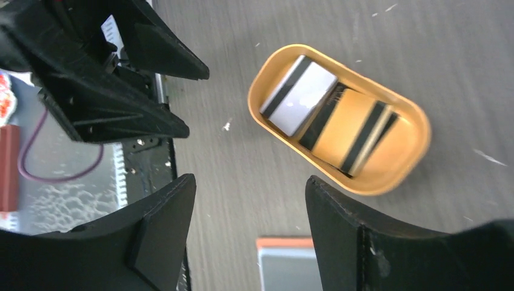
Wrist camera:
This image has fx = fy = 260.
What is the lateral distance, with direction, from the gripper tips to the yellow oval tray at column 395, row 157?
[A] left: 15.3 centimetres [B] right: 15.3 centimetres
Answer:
B
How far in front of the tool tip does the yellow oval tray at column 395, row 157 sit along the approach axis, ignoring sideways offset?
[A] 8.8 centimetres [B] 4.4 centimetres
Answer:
A
